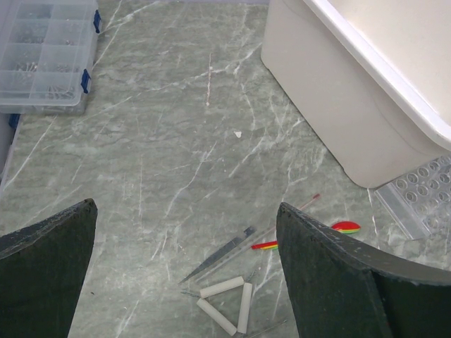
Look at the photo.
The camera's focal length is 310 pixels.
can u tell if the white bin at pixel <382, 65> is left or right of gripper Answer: right
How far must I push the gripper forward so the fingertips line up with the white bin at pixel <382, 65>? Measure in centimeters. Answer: 17.0
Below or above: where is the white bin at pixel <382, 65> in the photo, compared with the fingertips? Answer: above
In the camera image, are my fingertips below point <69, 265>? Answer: no
